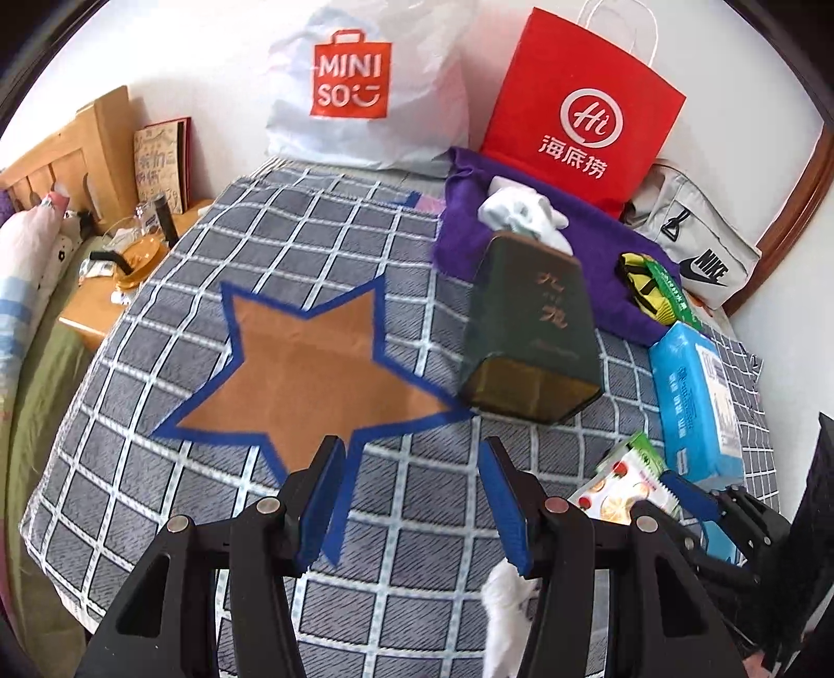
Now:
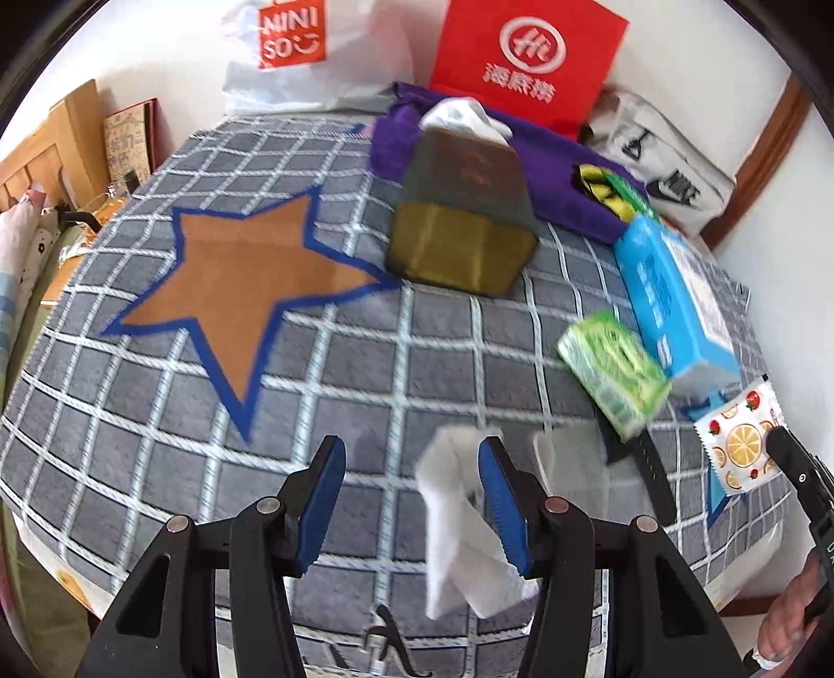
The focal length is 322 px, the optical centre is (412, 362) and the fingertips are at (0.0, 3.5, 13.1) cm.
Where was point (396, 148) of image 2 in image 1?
[462, 248]
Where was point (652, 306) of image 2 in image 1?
[678, 416]
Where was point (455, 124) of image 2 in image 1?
[522, 224]
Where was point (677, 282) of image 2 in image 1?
[703, 396]
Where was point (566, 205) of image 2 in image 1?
[613, 313]
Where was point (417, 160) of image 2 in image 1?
[491, 285]
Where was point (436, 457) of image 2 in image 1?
[497, 576]
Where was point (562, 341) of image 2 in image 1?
[601, 463]
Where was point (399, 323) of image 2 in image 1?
[469, 455]
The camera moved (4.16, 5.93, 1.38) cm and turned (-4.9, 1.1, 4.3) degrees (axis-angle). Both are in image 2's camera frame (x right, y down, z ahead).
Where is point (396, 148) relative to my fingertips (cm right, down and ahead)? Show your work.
Match in image 1: (462, 248)
Lens distortion: too large to triangulate
Depth: about 21.8 cm
Right of the camera: about -1.3 cm
Down from the camera: about -17.3 cm
Offset = (right, down, depth) - fingertips = (-1.3, -17.3, 21.8) - (0.0, 3.5, 13.1) = (-1.3, -20.8, 8.7) cm
If I closed now, would that point be between the fingertips? no
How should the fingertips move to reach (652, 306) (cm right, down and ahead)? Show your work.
Match in image 1: (678, 416)
Lens distortion: too large to triangulate
Depth: about 20.8 cm
Right of the camera: about 19.8 cm
Down from the camera: about -4.6 cm
Offset = (right, down, depth) - fingertips = (19.8, -4.6, 20.8) - (0.0, 3.5, 13.1) = (19.8, -8.1, 7.7) cm
If I closed now, would that point be between the fingertips? no
